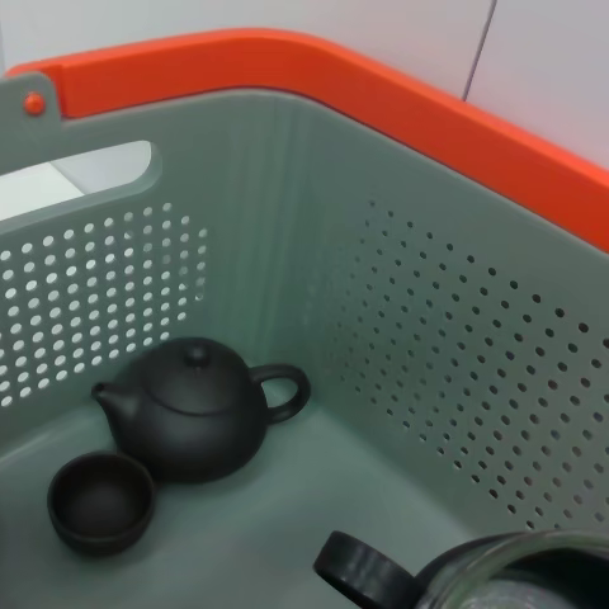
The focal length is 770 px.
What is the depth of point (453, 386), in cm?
34.8
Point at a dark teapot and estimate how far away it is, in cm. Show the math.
Location: (187, 411)
Edges: (127, 453), (257, 367)
Span in pixels = sqrt((257 - 127)^2 + (453 - 367)^2) = 156 px
Real span ≈ 7.8 cm
Depth = focal length * real span / span in pixels = 770 * 7.8 / 156 = 38.5 cm
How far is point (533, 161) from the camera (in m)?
0.28
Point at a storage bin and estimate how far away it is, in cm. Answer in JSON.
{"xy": [331, 218], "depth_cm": 36.4}
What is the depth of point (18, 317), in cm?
35.0
